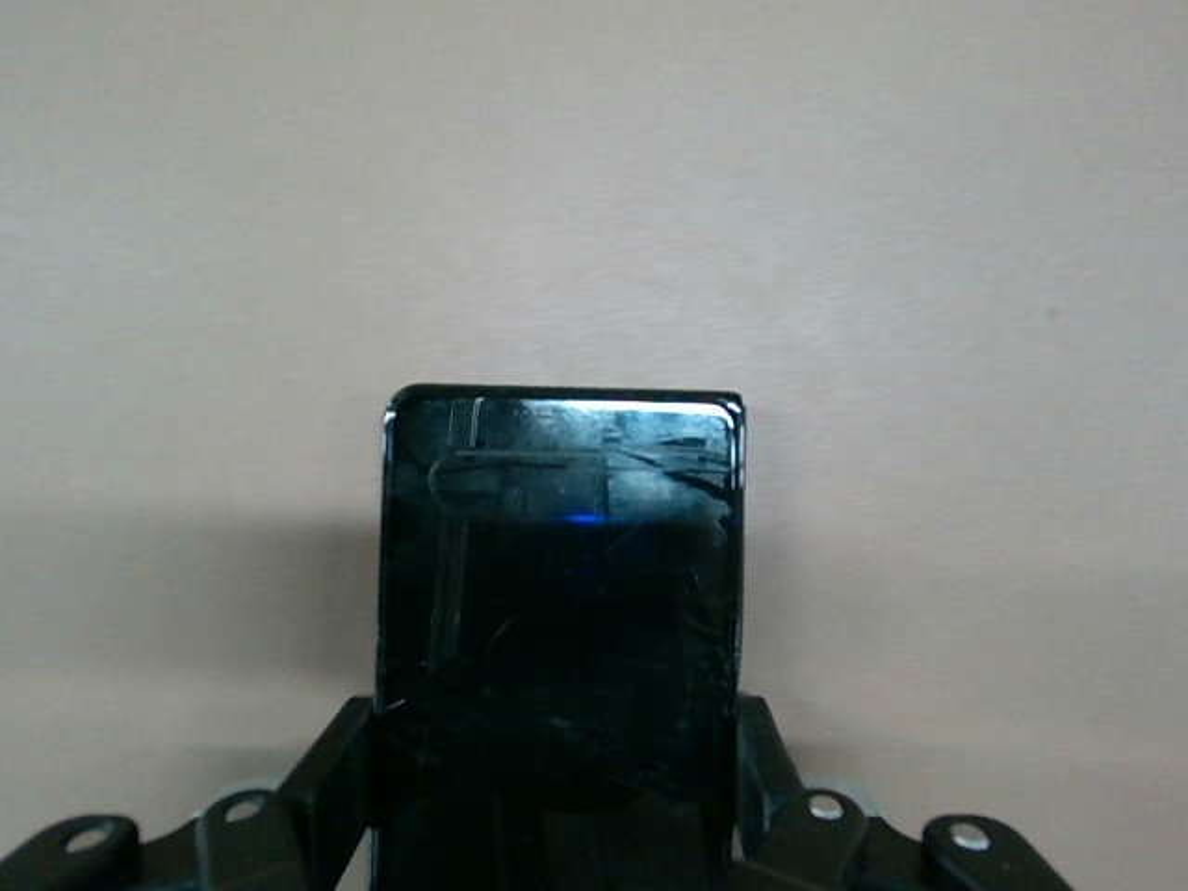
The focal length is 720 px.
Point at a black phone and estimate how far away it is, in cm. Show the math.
Location: (563, 546)
Edges: (379, 635), (739, 645)
Size in the image = √((739 - 379)² + (645 - 635)²) = 360 px
True size ≈ 7.0 cm
Depth = focal length × true size / size in the image = 720 × 7.0 / 360 = 14.0 cm
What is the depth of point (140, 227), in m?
0.14
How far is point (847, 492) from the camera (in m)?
0.15
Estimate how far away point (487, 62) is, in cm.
14.7
